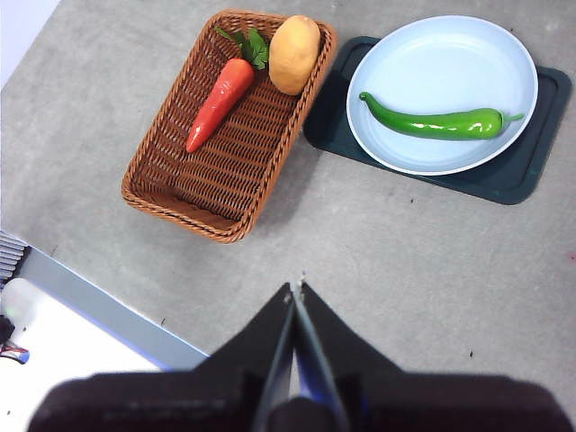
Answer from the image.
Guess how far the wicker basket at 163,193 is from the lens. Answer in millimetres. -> 521 mm
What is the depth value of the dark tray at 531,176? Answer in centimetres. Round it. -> 41 cm
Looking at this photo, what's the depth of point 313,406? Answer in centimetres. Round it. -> 7 cm
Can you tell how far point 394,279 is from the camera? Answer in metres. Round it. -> 0.43 m
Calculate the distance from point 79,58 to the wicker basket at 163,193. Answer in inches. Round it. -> 14 in
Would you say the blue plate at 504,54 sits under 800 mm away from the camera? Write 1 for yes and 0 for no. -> 1
